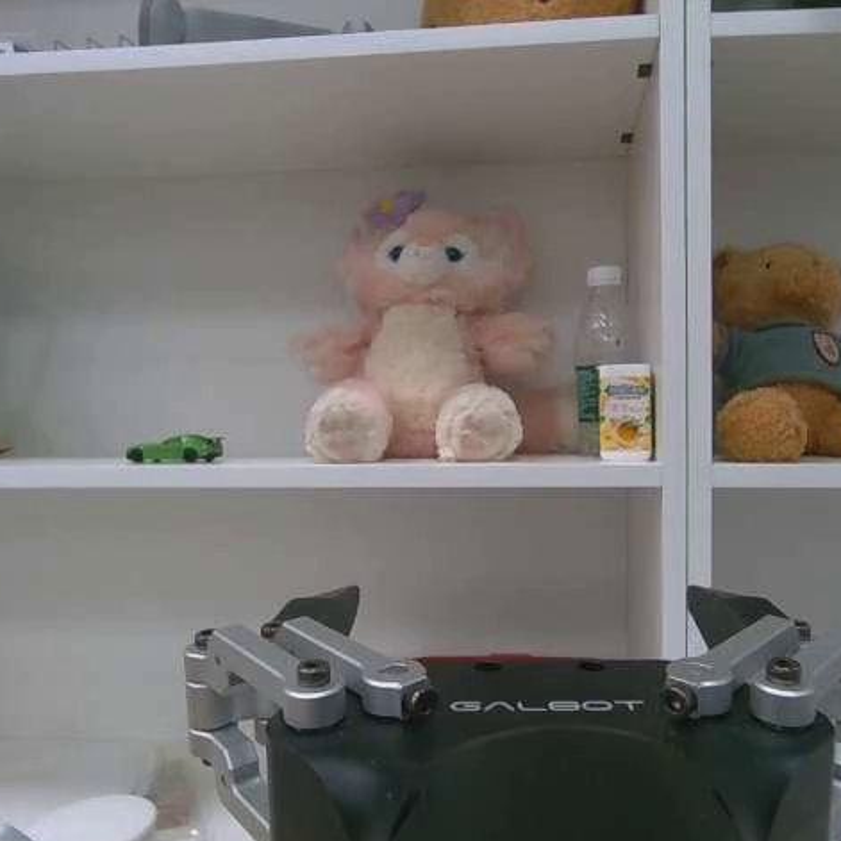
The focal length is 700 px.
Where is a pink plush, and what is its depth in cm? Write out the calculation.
Position in the image: (432, 275)
Edge pixels: (300, 340), (536, 318)
Span in the image = √((536 − 300)² + (340 − 318)²) = 237 px
Real span ≈ 22.8 cm
Distance from the camera = focal length × real span / span in the image = 700 × 22.8 / 237 = 67.3 cm
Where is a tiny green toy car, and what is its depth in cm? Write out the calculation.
Position in the image: (186, 447)
Edge pixels: (127, 450), (222, 447)
Span in the image = √((222 − 127)² + (450 − 447)²) = 95 px
Real span ≈ 8.2 cm
Distance from the camera = focal length × real span / span in the image = 700 × 8.2 / 95 = 60.4 cm
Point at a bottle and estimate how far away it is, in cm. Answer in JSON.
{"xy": [599, 343], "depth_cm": 65.3}
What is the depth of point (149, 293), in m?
0.817
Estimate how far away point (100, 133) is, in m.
0.682
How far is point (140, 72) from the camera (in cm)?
57.1
